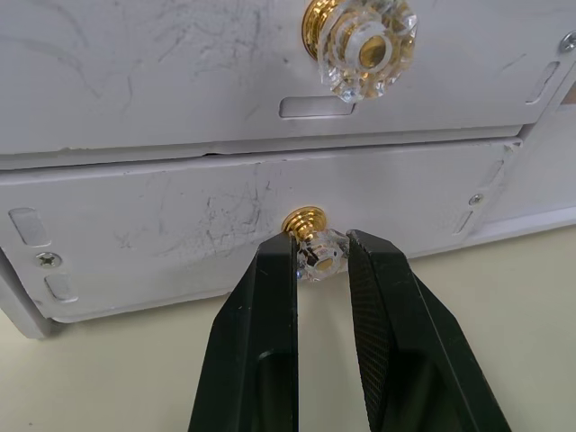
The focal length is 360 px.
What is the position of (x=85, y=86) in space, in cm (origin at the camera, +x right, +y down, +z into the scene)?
(-3.7, -2.3, 6.3)

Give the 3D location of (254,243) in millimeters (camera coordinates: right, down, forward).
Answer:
(-10, 9, 104)

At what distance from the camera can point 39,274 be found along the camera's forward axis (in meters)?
0.089

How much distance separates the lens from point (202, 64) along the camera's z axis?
67 mm

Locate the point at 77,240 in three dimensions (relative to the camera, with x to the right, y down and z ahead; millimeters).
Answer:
(-52, 7, 87)

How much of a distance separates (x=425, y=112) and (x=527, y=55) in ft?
0.099

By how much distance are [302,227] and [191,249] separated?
0.105ft

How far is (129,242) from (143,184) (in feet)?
0.063

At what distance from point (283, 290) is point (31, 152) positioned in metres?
0.056

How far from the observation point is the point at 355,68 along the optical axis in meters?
0.068

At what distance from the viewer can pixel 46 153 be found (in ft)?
0.237

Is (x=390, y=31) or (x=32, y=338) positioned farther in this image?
(x=32, y=338)

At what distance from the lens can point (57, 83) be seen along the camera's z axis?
61 mm

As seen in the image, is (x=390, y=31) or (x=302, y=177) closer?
(x=390, y=31)

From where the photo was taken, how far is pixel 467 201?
0.126 meters

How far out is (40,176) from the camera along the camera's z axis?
7.4cm

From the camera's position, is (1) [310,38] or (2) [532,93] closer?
(1) [310,38]

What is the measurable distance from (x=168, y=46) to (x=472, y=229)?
0.126 metres

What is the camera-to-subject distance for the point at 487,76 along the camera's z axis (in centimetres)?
9.1

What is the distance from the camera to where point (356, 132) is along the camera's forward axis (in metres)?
0.089
